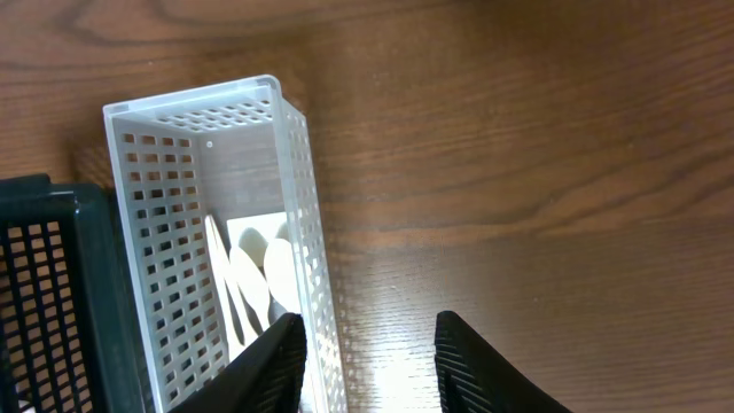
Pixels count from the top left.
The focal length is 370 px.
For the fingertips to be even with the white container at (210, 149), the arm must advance 245 millimetres.
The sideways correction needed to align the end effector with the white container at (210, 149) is 137 millimetres to the left.
